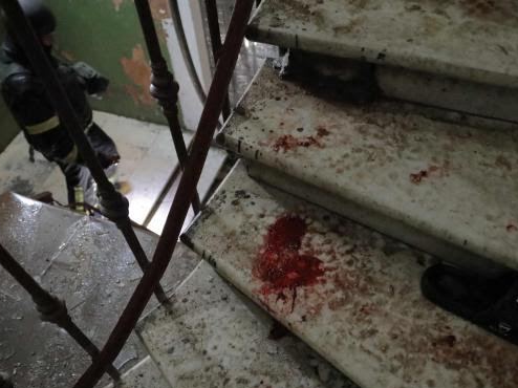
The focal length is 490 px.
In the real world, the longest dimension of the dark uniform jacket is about 2 feet.
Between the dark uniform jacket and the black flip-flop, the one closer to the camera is the black flip-flop.
